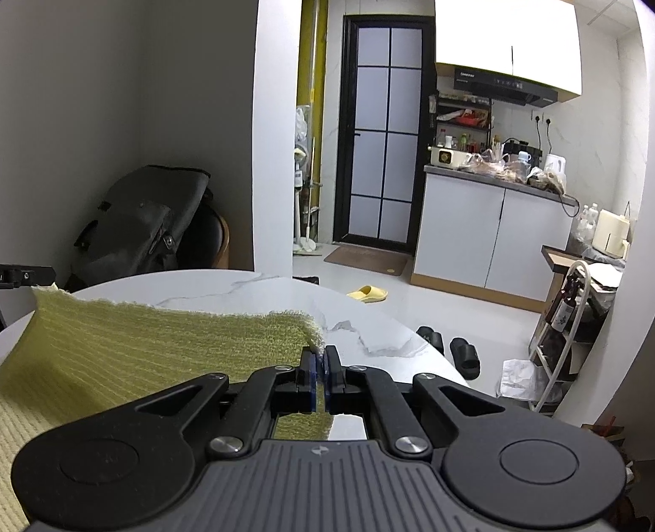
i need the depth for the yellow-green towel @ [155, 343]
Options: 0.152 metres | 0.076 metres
0.152 metres
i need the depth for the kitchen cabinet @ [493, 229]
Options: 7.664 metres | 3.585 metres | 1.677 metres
1.677 metres
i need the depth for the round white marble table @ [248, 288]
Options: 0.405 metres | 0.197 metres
0.405 metres
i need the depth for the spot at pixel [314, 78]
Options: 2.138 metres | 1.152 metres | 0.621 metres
2.138 metres
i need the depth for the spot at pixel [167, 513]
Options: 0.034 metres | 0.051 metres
0.034 metres
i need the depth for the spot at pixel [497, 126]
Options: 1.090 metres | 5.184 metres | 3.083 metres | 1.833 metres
1.833 metres
